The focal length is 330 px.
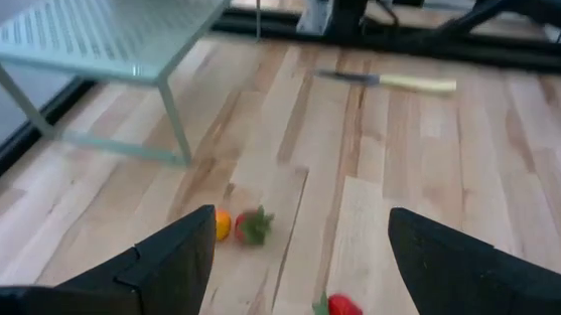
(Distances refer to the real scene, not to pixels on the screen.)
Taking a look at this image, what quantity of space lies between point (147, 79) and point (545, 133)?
19.32 inches

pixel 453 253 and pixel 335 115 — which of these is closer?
pixel 453 253

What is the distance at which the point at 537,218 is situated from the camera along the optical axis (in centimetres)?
34.8

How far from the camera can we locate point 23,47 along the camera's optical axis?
0.32 m

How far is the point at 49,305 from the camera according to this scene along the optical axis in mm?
37

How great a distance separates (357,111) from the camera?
461mm

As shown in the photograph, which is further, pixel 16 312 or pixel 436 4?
pixel 436 4

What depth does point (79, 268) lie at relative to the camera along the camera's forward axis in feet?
1.02

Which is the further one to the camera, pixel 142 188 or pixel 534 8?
pixel 534 8

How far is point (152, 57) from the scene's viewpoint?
0.31 meters

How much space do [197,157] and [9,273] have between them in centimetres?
22.0

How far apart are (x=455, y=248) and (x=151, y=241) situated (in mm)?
71

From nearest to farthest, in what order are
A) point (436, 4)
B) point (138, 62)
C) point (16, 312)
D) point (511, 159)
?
point (16, 312) < point (138, 62) < point (511, 159) < point (436, 4)

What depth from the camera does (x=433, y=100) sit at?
47.8 centimetres

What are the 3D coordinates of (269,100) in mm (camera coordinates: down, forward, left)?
(-83, 477, 17)

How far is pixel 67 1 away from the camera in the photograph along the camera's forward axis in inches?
15.32

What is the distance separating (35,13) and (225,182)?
294mm

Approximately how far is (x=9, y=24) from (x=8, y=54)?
6.7cm

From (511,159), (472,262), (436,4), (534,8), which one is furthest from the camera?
(436,4)

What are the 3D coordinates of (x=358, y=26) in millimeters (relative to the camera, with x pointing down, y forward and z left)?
(-221, 556, -131)

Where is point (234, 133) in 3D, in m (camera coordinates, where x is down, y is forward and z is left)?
(-0.032, 0.433, 0.062)

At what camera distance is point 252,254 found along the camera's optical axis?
322mm

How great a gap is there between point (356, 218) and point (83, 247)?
0.934ft
